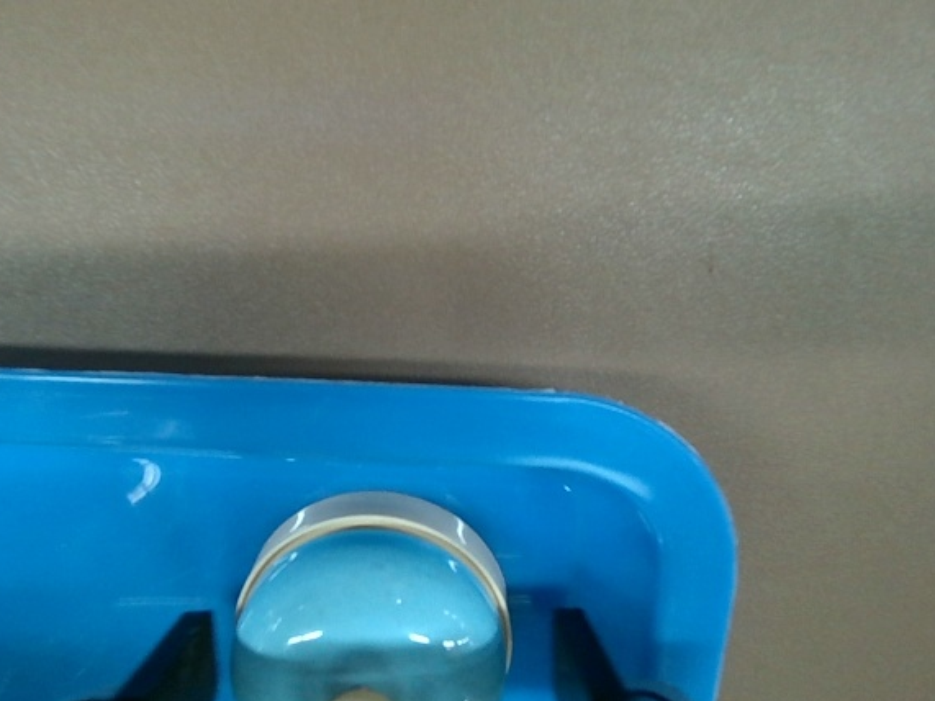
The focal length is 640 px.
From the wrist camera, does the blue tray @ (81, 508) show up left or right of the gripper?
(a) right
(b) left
(b)
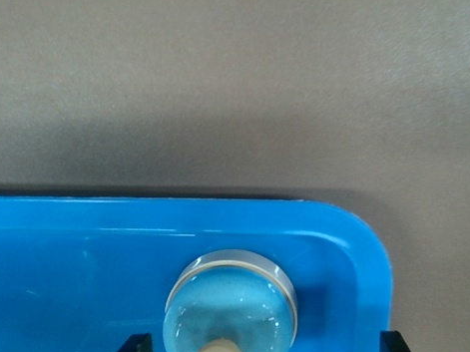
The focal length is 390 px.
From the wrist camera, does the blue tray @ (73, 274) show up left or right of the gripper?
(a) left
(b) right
(a)
